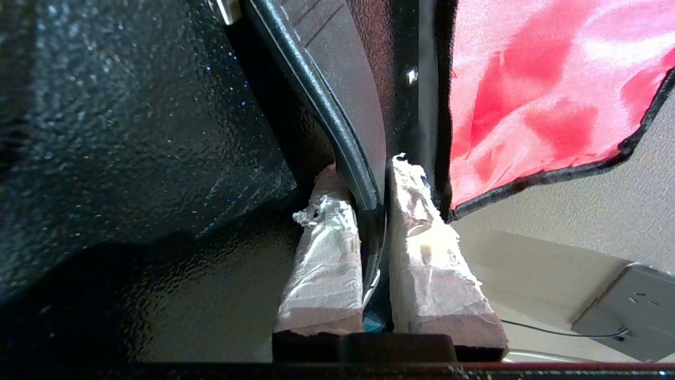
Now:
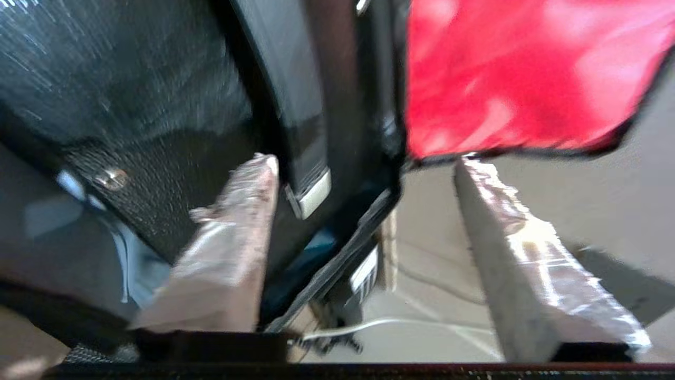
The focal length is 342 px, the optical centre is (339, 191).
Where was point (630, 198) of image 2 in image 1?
out of view
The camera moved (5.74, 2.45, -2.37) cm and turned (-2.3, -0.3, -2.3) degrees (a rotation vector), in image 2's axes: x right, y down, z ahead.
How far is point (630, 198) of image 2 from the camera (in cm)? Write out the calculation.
Match in image 1: out of view, so can't triangulate
Depth ~ 30.9 cm
